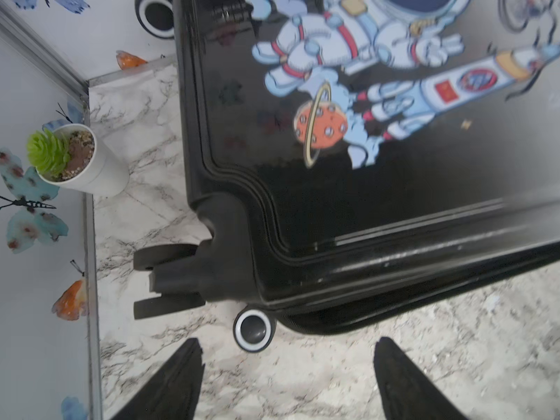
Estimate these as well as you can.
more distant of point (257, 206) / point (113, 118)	point (113, 118)
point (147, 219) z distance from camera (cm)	39.6
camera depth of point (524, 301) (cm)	33.3
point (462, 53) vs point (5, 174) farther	point (5, 174)
